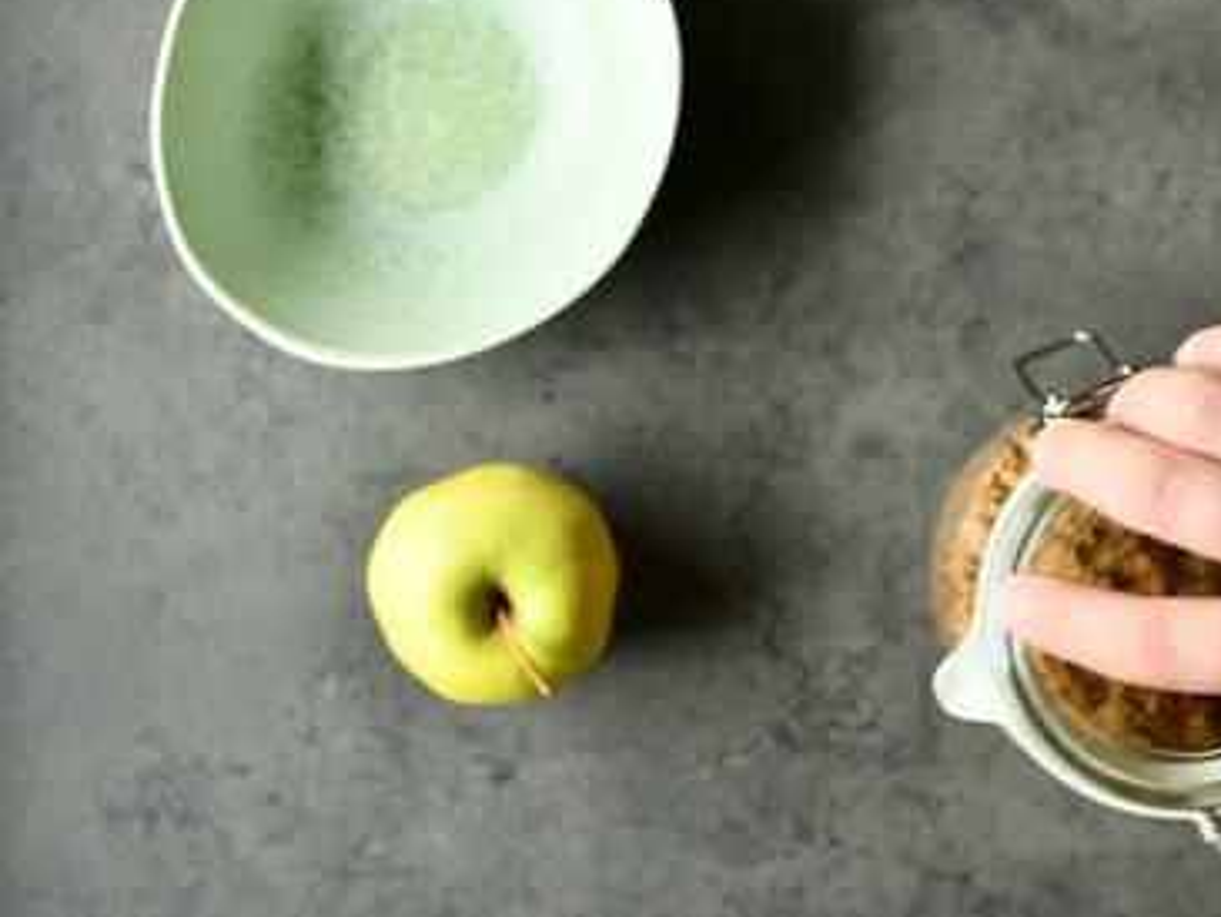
Depth of the glass jar from the viewer? 82.3 centimetres
How far from the camera would you say the surface at (831, 21) is? 93.3 centimetres
how far the glass jar seen at (1078, 701) from the green apple seen at (493, 584) 16.9 centimetres
